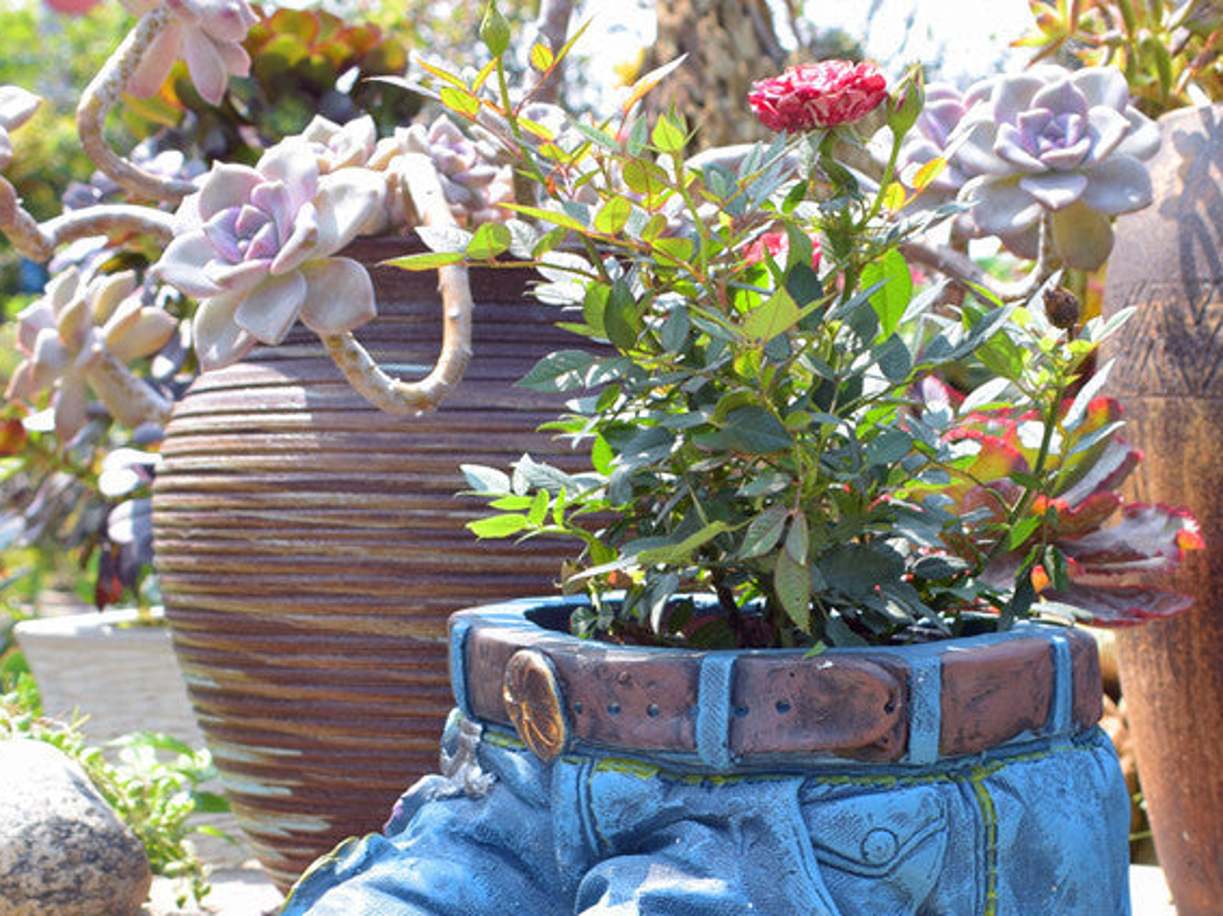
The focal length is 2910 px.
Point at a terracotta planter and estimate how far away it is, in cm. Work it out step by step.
Location: (338, 558)
Edges: (260, 860), (407, 243)
Span in pixels = sqrt((407 - 260)^2 + (860 - 243)^2) = 634 px
True span: about 27.0 cm
Distance from the camera = focal length * true span / span in pixels = 2910 * 27.0 / 634 = 123.9 cm
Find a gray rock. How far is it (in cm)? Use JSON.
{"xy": [3, 854], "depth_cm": 126.4}
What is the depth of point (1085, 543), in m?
1.088
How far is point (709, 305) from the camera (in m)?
0.965
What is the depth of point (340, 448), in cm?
121.7
